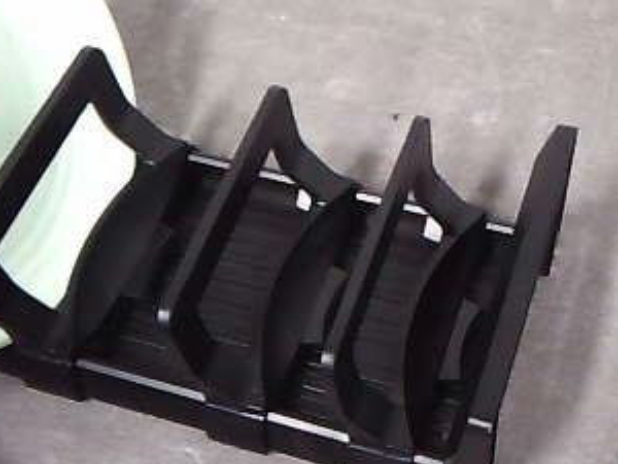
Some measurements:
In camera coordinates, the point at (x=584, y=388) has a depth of 341mm.
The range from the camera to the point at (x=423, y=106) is 430mm.
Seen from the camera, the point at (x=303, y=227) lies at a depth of 356mm.
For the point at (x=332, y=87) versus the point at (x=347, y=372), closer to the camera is the point at (x=347, y=372).
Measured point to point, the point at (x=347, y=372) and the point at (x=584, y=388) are 107mm apart.
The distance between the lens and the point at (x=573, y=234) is 381mm.
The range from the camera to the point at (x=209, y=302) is 378mm.
